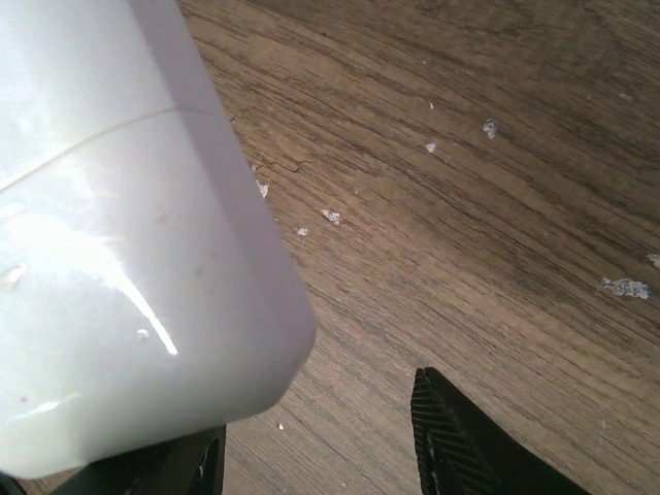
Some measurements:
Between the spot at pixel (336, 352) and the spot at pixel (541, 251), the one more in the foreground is the spot at pixel (541, 251).
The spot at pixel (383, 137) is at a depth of 18 cm.
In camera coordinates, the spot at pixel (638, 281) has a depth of 14 cm.
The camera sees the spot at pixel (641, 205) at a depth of 14 cm.
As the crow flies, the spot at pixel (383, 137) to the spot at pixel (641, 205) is 10 cm.
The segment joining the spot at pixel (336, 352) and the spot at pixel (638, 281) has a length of 12 cm.
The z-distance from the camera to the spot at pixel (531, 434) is 16 cm.
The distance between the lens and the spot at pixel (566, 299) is 15 cm.
